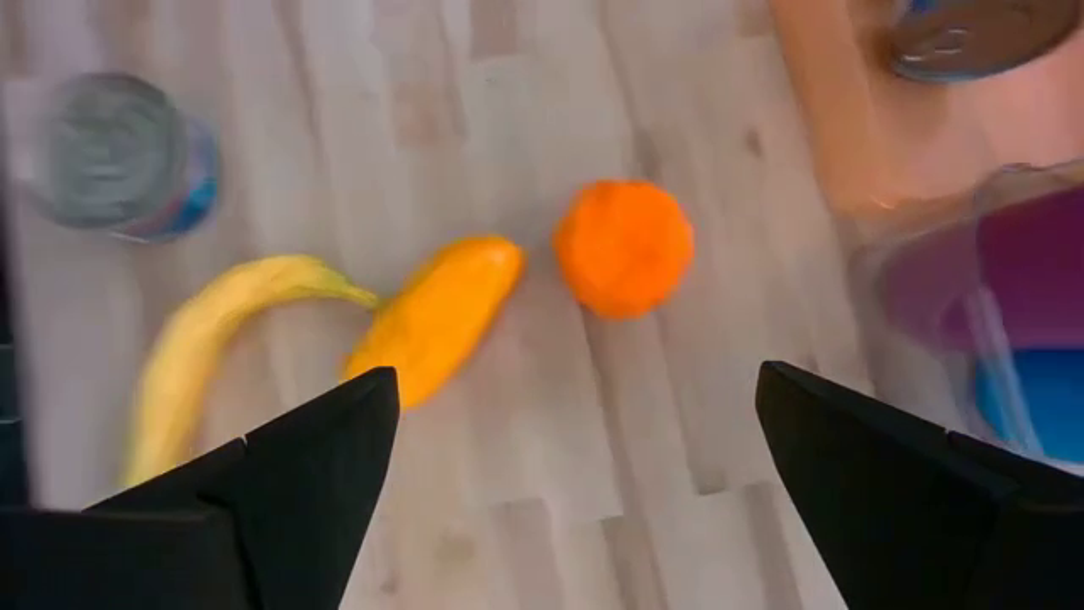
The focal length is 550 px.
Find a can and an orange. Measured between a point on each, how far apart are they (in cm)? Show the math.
Can: at (126, 175), depth ≈ 28.6 cm
Orange: at (622, 238), depth ≈ 27.5 cm
Gap across the image ≈ 26.0 cm
Depth gap = 28.6 - 27.5 = 1.1 cm
Total distance = sqrt(gap across the image^2 + depth gap^2) = sqrt(26.0^2 + 1.1^2) = 26.0 cm
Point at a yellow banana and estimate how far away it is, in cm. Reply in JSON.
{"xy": [265, 282], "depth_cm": 29.0}
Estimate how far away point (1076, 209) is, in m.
0.215
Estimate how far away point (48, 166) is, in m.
0.283
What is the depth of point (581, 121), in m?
0.338
